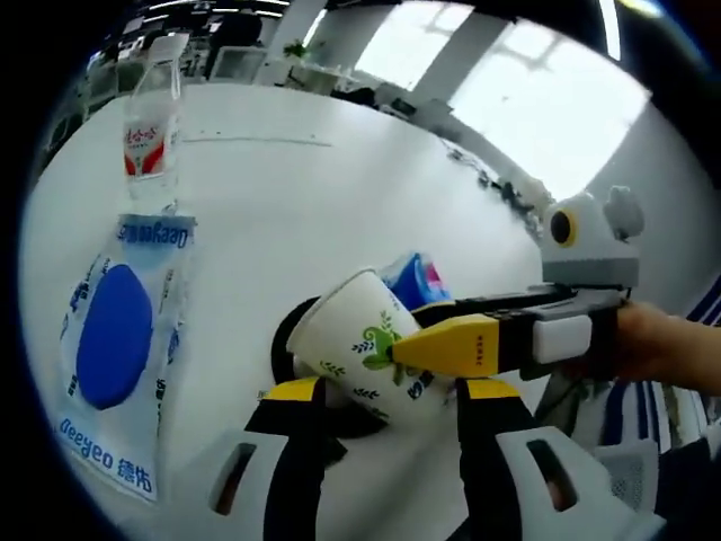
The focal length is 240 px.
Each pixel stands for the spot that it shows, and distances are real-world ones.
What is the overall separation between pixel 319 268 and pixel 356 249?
0.056 metres

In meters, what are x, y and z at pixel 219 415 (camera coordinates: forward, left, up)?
(0.105, 0.104, -0.086)

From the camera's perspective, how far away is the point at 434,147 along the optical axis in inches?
36.20

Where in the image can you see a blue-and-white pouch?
(108,338)

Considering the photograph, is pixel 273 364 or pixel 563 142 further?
pixel 563 142

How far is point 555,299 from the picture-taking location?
137 millimetres

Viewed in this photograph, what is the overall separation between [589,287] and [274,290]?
0.235 metres

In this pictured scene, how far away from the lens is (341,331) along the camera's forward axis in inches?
4.37

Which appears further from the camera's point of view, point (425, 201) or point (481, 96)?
point (481, 96)

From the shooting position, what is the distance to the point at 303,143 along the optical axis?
0.377m

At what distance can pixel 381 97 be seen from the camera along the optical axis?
2175 mm

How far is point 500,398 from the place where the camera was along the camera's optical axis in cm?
7.6

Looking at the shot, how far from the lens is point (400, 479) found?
128 mm

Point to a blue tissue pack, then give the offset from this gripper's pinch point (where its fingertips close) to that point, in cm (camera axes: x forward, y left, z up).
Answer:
[411,278], offset (10.3, -2.9, 5.0)

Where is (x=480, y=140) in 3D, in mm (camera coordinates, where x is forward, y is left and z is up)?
(2054, -1001, 1436)

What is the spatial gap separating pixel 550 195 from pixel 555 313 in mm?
1678

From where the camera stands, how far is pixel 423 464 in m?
0.142

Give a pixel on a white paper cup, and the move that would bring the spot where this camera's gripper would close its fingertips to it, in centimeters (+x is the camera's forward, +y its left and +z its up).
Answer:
(352, 347), offset (-1.4, 1.3, 1.7)

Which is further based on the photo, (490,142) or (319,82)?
(319,82)

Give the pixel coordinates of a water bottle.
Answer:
[149, 133]

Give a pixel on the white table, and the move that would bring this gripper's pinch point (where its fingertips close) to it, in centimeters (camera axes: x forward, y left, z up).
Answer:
(292,192), offset (14.8, 11.3, 15.9)

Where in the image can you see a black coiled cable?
[282, 344]

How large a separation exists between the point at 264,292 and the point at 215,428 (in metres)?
0.114
